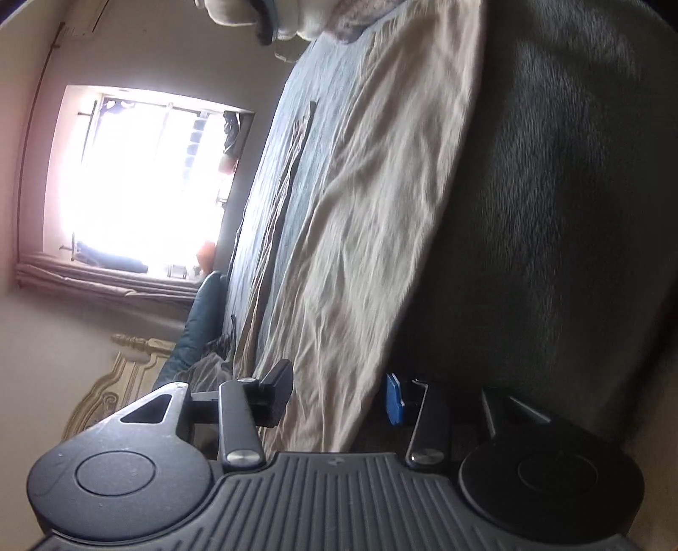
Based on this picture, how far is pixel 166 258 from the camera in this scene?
7.731ft

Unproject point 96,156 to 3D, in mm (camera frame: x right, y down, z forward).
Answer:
(-2049, -1146, 1901)

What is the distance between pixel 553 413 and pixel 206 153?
2813 mm

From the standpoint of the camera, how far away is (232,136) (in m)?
2.074

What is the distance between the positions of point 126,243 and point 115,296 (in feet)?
1.658

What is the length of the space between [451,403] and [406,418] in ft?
0.051

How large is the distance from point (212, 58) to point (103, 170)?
1.329m

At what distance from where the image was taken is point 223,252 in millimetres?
2341

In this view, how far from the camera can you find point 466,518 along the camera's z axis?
3.8cm

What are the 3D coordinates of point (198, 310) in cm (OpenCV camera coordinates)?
(-68.9, 8.8, 144.3)

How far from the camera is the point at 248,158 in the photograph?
2.062m

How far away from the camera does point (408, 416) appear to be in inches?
3.44

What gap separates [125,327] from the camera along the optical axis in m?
2.006

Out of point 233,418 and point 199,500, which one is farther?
point 233,418

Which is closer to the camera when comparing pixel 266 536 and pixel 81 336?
pixel 266 536

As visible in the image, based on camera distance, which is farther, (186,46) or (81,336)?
(81,336)

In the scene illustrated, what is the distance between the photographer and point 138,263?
6.997 feet

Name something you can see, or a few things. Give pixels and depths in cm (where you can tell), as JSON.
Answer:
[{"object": "trouser leg", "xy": [360, 212]}, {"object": "ornate headboard", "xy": [127, 372], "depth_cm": 160.4}, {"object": "bright window", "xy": [140, 178]}]
